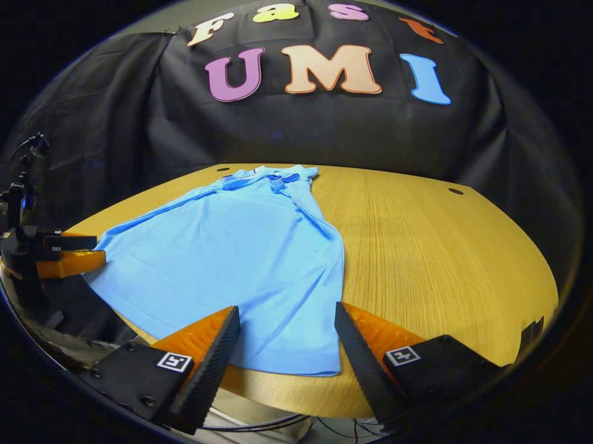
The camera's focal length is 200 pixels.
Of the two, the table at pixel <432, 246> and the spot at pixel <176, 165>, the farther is the spot at pixel <176, 165>.
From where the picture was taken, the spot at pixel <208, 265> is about 21.4 cm away.
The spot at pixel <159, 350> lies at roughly 5.9 cm from the camera.
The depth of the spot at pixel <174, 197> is 43.1 cm.
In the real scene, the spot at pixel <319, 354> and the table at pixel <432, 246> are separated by 23.2 cm, point to point.
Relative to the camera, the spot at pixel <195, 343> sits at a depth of 8.0 cm.
